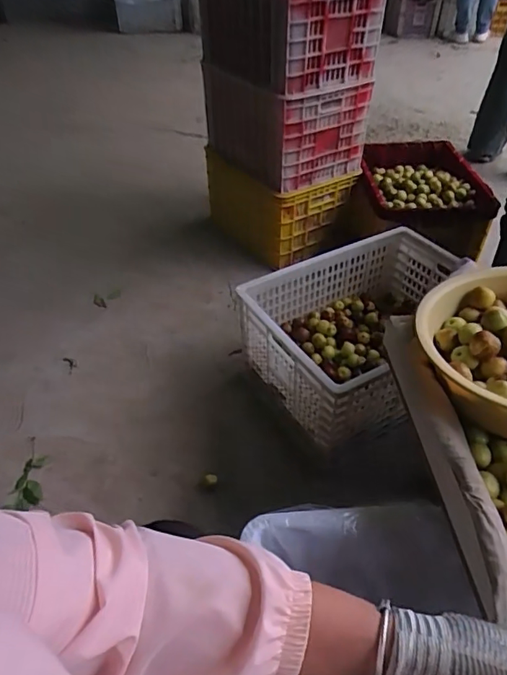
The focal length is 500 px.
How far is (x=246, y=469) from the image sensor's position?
109.0 cm

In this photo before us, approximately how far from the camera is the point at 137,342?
1.55 metres

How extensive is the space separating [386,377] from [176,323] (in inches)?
30.03

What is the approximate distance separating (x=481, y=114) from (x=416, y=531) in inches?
90.72

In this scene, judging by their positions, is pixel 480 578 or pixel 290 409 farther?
pixel 290 409

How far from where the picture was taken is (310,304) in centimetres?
131.8

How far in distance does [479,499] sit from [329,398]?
0.44m

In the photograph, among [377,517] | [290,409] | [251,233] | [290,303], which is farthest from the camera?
[251,233]

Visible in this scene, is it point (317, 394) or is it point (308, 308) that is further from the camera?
point (308, 308)

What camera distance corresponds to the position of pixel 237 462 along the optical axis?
111.1 centimetres

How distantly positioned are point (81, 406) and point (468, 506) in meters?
1.01

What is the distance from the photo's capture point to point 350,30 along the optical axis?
4.344ft

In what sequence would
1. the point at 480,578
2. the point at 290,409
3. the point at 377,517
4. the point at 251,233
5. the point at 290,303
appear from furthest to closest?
the point at 251,233 → the point at 290,303 → the point at 290,409 → the point at 377,517 → the point at 480,578

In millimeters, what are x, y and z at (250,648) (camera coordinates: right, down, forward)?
(-2, 216, 346)

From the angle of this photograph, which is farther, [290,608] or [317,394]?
[317,394]

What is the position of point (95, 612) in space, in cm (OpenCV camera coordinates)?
(-10.3, 17.9, 32.5)

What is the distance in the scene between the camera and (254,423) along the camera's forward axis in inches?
46.91

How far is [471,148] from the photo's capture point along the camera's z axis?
2.47 meters

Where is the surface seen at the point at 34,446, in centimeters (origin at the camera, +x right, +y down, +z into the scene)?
(-52.3, 26.1, 119.0)

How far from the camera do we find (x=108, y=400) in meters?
1.31

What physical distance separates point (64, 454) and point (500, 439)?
946 mm

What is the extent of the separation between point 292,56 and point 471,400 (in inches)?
43.21

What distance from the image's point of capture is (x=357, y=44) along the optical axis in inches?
54.55
